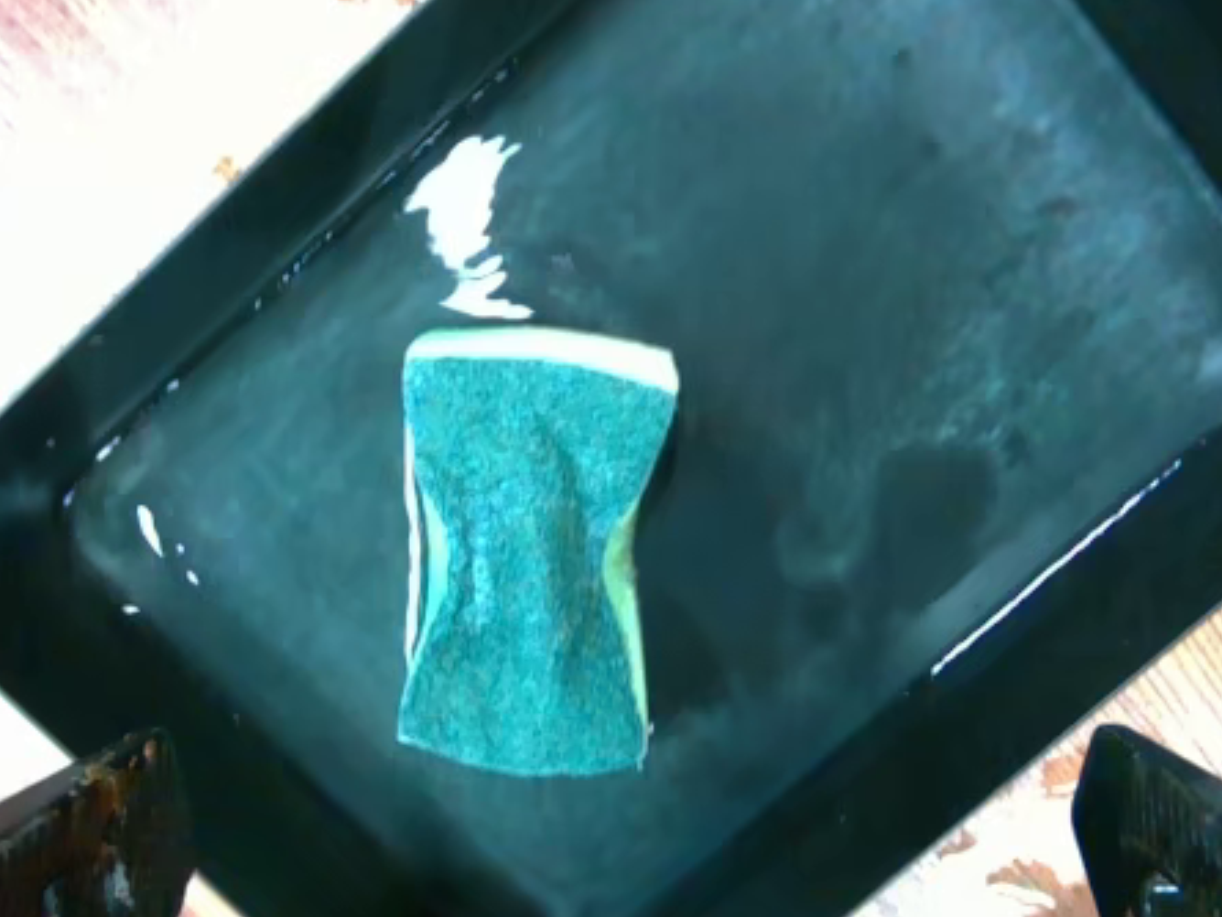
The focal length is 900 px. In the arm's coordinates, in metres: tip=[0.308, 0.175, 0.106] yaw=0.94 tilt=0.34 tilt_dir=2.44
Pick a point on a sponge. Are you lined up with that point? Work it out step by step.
Sponge: at (534, 561)
Spot straight below the gripper: (621, 582)
Gap right in the picture ≈ -0.017 m
Gap up in the picture ≈ 0.005 m
Picture right, in the arm's axes = (cos(yaw), sin(yaw)) = (cos(0.94), sin(0.94)) = (0.590, 0.808)
Picture up, in the arm's axes = (-sin(yaw), cos(yaw)) = (-0.808, 0.590)
Move = gap right × picture right + gap up × picture up = -0.017 × (0.590, 0.808) + 0.005 × (-0.808, 0.590) = (-0.014, -0.011) m
New position = tip + move = (0.308, 0.175) + (-0.014, -0.011) = (0.294, 0.164) m
Distance to move = √((-0.014)² + (-0.011)²) = 0.018 m
Lined up (within 0.02 m)? 0.018 < 0.02, so yes
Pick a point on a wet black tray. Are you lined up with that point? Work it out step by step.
Wet black tray: at (992, 295)
Spot straight below the gripper: (621, 582)
Gap right in the picture ≈ 0.085 m
Gap up in the picture ≈ 0.061 m
Picture right, in the arm's axes = (cos(yaw), sin(yaw)) = (cos(0.94), sin(0.94)) = (0.590, 0.808)
Picture up, in the arm's axes = (-sin(yaw), cos(yaw)) = (-0.808, 0.590)
Move = gap right × picture right + gap up × picture up = 0.085 × (0.590, 0.808) + 0.061 × (-0.808, 0.590) = (0.001, 0.105) m
New position = tip + move = (0.308, 0.175) + (0.001, 0.105) = (0.309, 0.280) m
Distance to move = √(0.001² + 0.105²) = 0.105 m
Lined up (within 0.02 m)? 0.105 ≥ 0.02, so no
